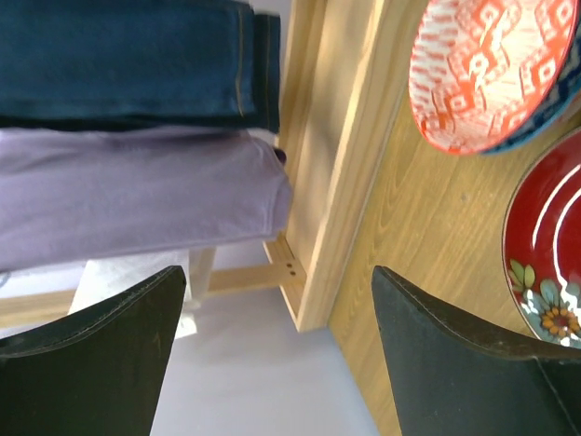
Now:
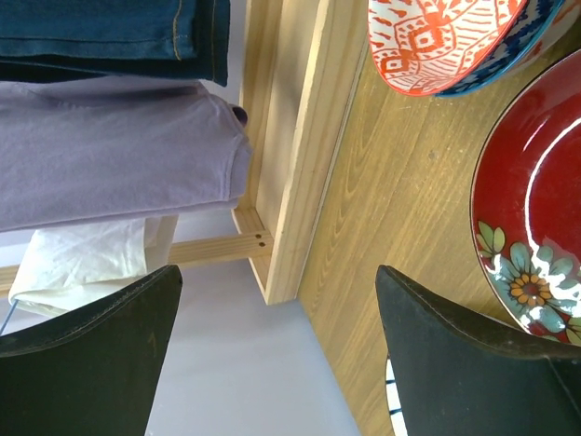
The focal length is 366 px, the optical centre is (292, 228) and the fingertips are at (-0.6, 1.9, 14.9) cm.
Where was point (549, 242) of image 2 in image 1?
[576, 279]
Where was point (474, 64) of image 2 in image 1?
[505, 130]
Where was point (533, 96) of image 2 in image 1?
[556, 155]
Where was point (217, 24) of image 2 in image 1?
[270, 82]
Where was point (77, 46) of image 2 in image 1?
[159, 105]
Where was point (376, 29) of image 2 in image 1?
[416, 93]
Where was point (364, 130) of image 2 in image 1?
[397, 172]
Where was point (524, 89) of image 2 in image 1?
[549, 148]
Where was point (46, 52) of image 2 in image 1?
[134, 112]
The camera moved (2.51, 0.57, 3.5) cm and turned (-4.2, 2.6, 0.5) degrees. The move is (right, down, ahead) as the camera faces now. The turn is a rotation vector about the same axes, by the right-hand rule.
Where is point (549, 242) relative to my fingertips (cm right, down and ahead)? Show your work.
Match in image 1: (576, 279)
Lens distortion: small
With the camera's turn undone = (576, 279) rotated by (4.2, -2.6, -0.5) degrees = (549, 248)
Disparity in y = 248 - 242 = 6 px, too small to triangulate
Estimated depth ≈ 19.4 cm
Right of the camera ≈ 13.8 cm
Down from the camera ≈ 0.8 cm
Offset = (right, down, depth) - fingertips = (13.8, 0.8, 19.4) - (-0.6, 1.9, 14.9) = (14.4, -1.1, 4.5) cm
Would closing now pinch that exact spot? no
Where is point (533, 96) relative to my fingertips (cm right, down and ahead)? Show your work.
Match in image 1: (556, 155)
Lens distortion: small
With the camera's turn undone = (556, 155) rotated by (4.2, -2.6, -0.5) degrees = (535, 127)
Disparity in y = 127 - 96 = 31 px
Pixels from centre = 127 - 228 = -101 px
Depth = (focal length * move down - pixels from centre * move ahead) / disparity = (366 * 0.57 - (-101) * 3.5) / 31 = (208.62 - (-353.5)) / 31 = 562.12 / 31 = 18.1 cm
Right of the camera = (x - centre x) * depth / focal length = (533 - 292) * 18.1 / 366 = 11.9 cm
Down from the camera = (y - centre y) * depth / focal length = (96 - 228) * 18.1 / 366 = -6.5 cm
Offset = (right, down, depth) - fingertips = (11.9, -6.5, 18.1) - (-0.6, 1.9, 14.9) = (12.5, -8.4, 3.2) cm
Would closing now pinch that exact spot? no
